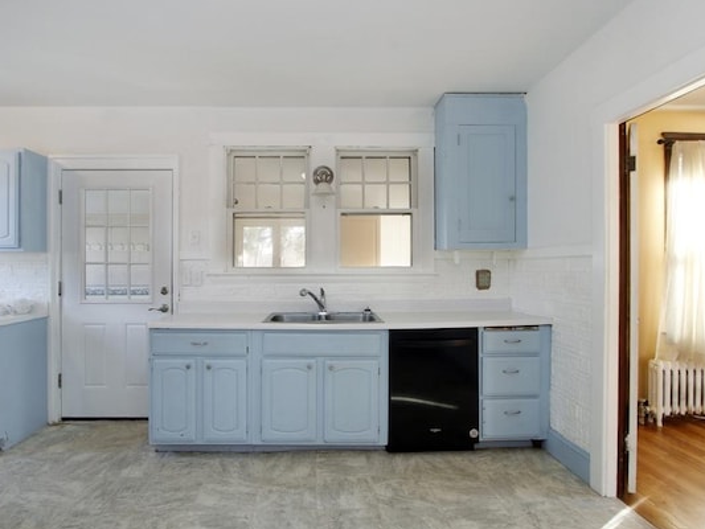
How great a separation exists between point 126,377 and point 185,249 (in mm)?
1117

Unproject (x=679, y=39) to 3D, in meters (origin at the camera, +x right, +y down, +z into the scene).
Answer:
(1.40, -0.97, 2.09)

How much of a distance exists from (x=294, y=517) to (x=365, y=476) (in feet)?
1.91

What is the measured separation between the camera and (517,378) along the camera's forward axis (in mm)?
3227

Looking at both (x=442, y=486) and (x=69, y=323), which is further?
(x=69, y=323)

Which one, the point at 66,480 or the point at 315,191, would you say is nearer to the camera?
the point at 66,480

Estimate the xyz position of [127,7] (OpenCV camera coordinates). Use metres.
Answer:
(-1.10, -1.26, 2.35)

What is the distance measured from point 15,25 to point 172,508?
2657 millimetres

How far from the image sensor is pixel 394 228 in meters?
3.93

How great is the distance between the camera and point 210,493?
2.63 meters

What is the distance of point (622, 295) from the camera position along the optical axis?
102 inches

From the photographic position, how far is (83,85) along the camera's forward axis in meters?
3.34

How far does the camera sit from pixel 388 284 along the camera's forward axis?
384 centimetres

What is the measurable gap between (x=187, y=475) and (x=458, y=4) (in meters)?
2.98

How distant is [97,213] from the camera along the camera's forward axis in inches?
150

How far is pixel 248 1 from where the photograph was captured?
2310 millimetres

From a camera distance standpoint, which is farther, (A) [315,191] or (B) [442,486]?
(A) [315,191]

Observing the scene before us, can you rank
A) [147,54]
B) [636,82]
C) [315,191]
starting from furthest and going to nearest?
[315,191], [147,54], [636,82]

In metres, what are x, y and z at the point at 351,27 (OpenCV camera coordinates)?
(-0.01, -1.25, 2.55)

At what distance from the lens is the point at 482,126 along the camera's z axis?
3.51m

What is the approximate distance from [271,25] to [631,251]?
2260mm

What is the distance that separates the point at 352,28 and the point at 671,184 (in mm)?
2941

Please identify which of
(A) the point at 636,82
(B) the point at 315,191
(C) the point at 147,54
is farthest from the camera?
(B) the point at 315,191
